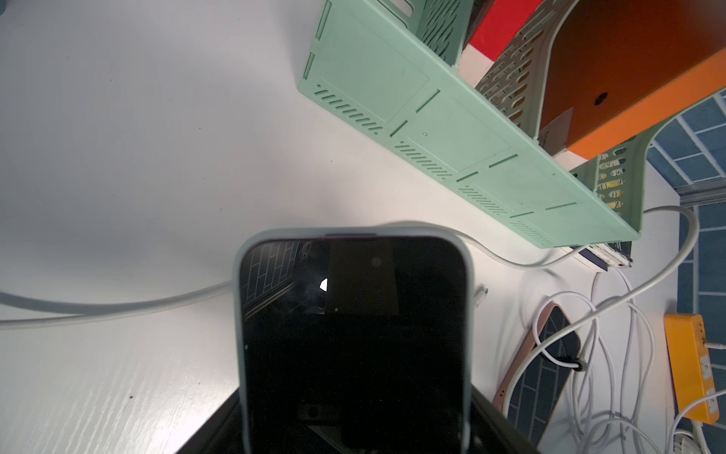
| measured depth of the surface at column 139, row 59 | 16 cm |
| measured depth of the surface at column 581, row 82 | 19 cm |
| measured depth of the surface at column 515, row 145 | 18 cm |
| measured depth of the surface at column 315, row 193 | 20 cm |
